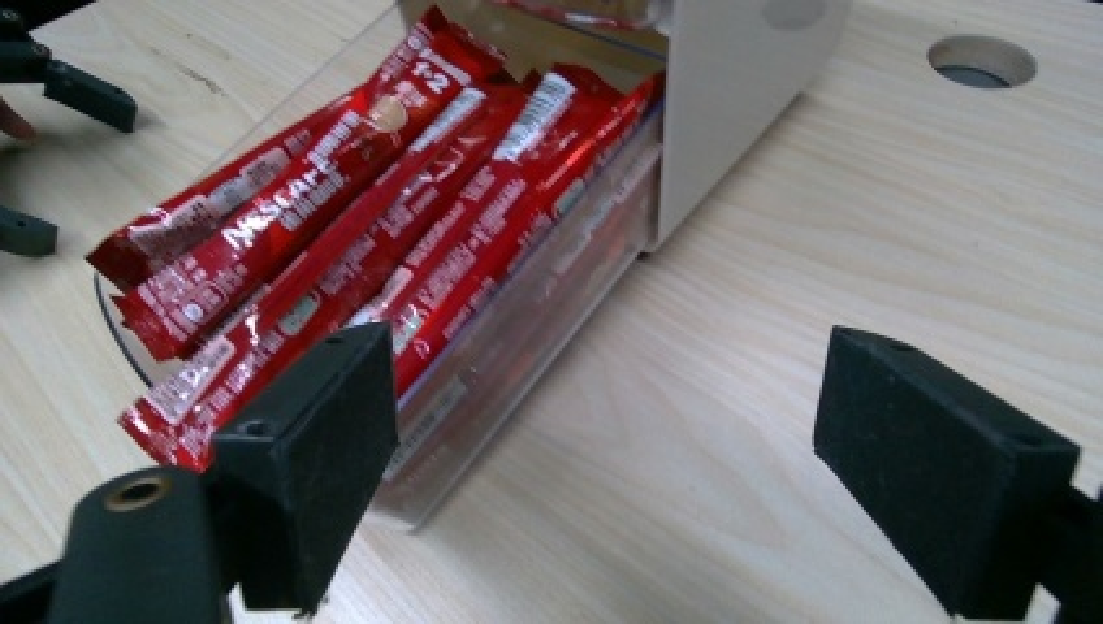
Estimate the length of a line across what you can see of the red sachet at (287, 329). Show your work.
Real size ≈ 12.7 cm
Endpoints: (150, 453), (499, 141)
Apparent size = √((499 − 150)² + (453 − 141)²) = 468 px
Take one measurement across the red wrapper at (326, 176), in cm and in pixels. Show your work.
Real size ≈ 14.7 cm
Endpoints: (140, 337), (479, 45)
Apparent size = √((479 − 140)² + (337 − 45)²) = 447 px
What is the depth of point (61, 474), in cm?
20.7
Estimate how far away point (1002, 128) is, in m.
0.26
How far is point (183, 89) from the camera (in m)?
0.35
